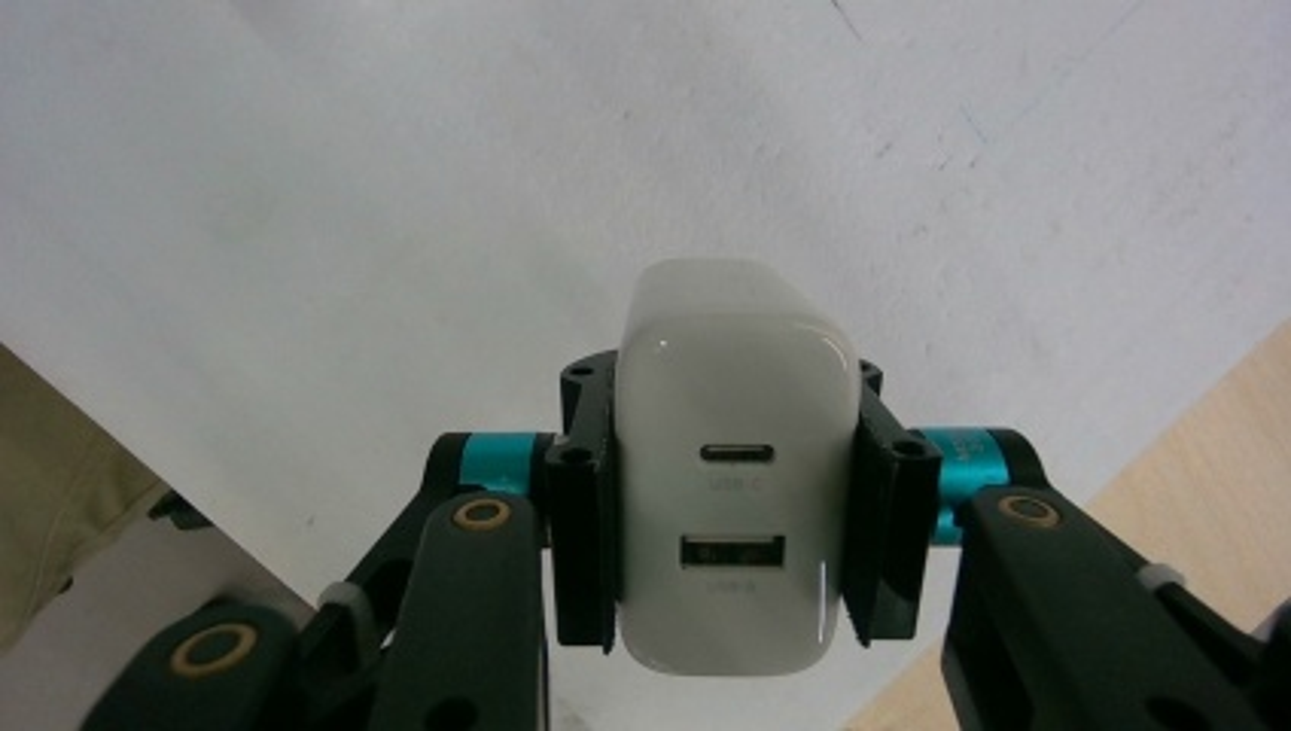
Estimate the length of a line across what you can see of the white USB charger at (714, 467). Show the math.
Real size ≈ 2.9 cm
Opposite edges: (622, 467), (847, 467)
Apparent size = 847 − 622 = 225 px
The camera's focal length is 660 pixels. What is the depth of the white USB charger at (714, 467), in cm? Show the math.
Distance = focal length × real size / apparent size = 660 × 2.9 / 225 = 8.5 cm
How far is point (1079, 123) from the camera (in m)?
0.209
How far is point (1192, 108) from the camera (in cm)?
21.3
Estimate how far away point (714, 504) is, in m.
0.087
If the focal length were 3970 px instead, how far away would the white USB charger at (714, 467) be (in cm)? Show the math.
Distance = focal length × real size / apparent size = 3970 × 2.9 / 225 = 51.2 cm
